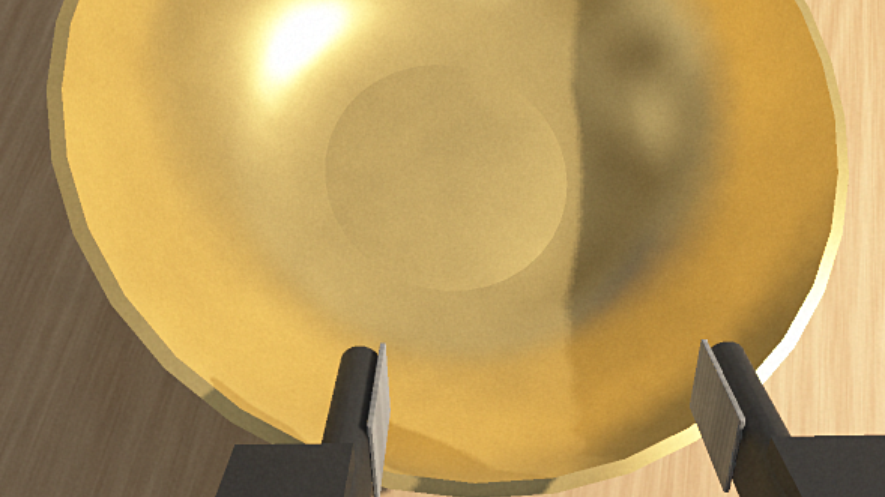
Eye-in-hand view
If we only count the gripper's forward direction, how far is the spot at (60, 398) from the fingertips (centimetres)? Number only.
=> 4.6
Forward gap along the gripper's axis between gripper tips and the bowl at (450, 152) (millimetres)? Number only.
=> 112
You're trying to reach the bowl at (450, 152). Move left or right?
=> left
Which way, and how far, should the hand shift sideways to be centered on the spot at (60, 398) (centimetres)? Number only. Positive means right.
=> -12.3
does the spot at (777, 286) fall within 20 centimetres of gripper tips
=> Yes.
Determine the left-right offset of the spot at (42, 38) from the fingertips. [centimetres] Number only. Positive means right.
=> -14.5
